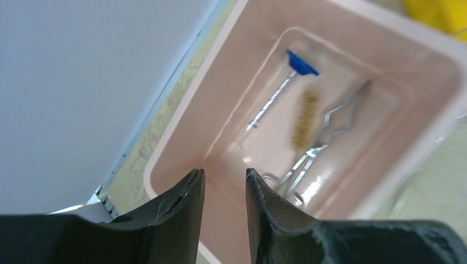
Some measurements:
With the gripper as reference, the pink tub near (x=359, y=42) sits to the right.
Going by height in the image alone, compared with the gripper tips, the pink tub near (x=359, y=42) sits higher.
